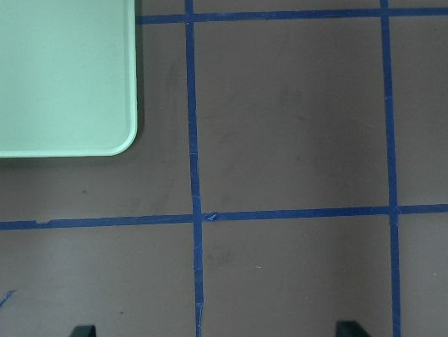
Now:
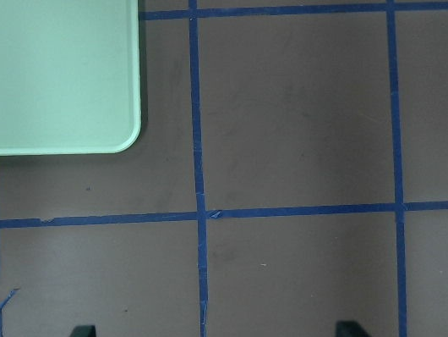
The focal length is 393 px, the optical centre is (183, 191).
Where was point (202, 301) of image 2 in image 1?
[198, 304]
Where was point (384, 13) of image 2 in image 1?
[378, 18]
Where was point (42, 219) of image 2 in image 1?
[38, 221]
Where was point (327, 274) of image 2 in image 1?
[322, 277]
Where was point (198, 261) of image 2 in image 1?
[193, 263]
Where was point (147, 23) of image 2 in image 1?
[144, 27]
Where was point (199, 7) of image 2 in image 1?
[195, 11]
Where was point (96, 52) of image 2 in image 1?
[93, 56]
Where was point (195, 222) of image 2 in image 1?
[191, 224]
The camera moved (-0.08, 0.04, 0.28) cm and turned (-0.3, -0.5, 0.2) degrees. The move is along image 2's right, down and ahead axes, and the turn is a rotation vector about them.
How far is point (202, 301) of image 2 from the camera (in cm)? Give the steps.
Match in image 1: (198, 304)
Lens distortion: small
With the camera's turn undone = (198, 304) rotated by (0.3, 0.5, -0.2) degrees = (202, 302)
Shift in y = 302 - 301 = 1 px, too small to triangulate
Depth ≈ 47.6 cm
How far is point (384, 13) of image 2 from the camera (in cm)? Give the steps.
Match in image 1: (378, 18)
Lens distortion: small
With the camera's turn undone = (378, 18) rotated by (0.3, 0.5, -0.2) degrees = (382, 14)
Shift in x = 382 - 384 = -2 px, too small to triangulate
Depth ≈ 47.0 cm
